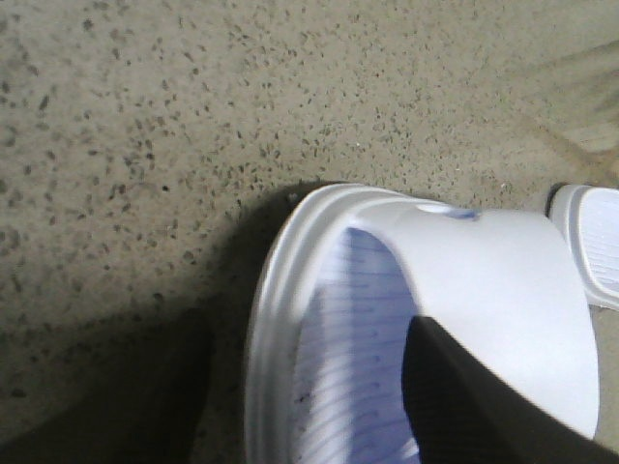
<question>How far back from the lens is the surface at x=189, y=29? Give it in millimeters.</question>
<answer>~138 mm</answer>
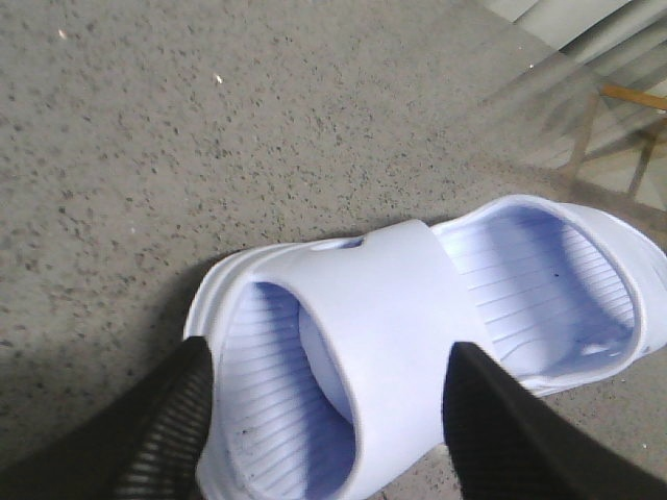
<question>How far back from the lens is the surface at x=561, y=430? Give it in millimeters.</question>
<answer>~80 mm</answer>
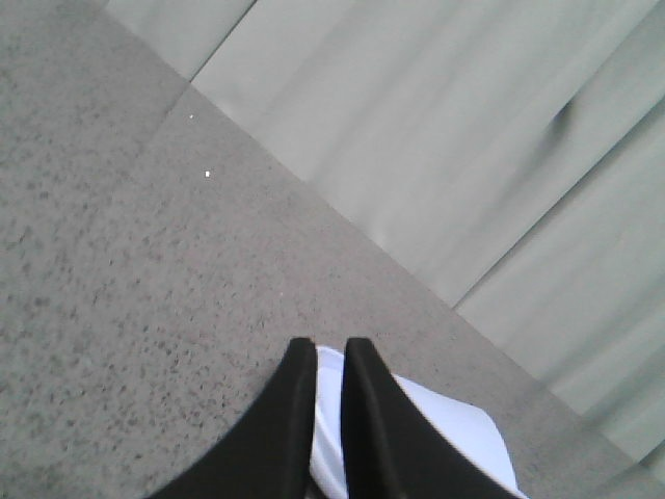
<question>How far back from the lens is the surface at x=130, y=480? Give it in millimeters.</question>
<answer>~184 mm</answer>
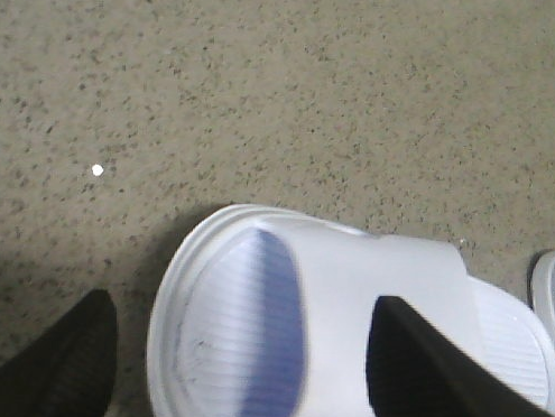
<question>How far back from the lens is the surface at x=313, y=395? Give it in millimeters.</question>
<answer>~185 mm</answer>
